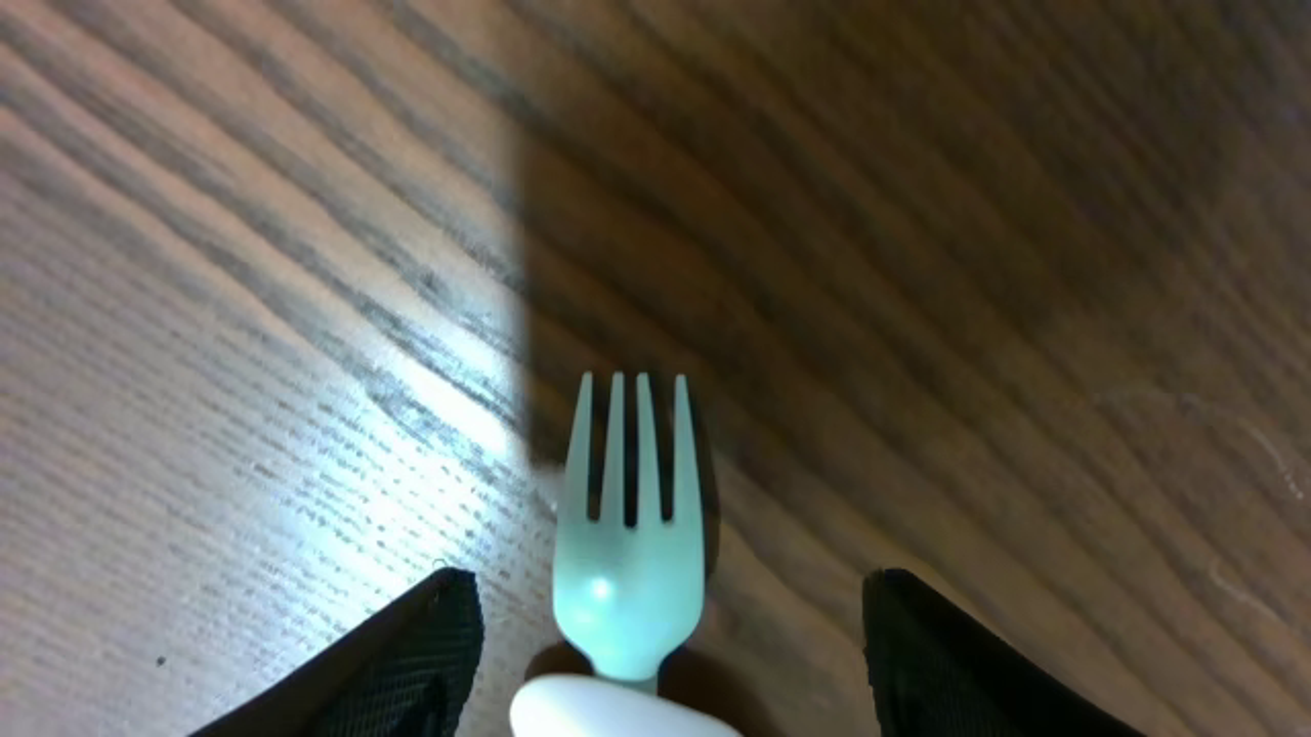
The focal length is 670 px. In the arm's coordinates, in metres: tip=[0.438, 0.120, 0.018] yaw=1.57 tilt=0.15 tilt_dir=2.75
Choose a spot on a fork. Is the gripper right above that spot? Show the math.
Fork: at (629, 570)
Where the gripper would land: (650, 540)
Offset right in the picture ≈ -0.004 m
Offset up in the picture ≈ -0.005 m
Picture right, in the arm's axes = (cos(yaw), sin(yaw)) = (cos(1.57), sin(1.57)) = (0.001, 1.000)
Picture up, in the arm's axes = (-sin(yaw), cos(yaw)) = (-1.000, 0.001)
Move = offset right × picture right + offset up × picture up = -0.004 × (0.001, 1.000) + (-0.005) × (-1.000, 0.001) = (0.005, -0.004) m
Target = tip + move = (0.438, 0.120) + (0.005, -0.004) = (0.443, 0.116) m
Length of the move = √(0.005² + (-0.004)²) = 0.006 m
Lined up (within 0.02 m)? 0.006 < 0.02, so yes
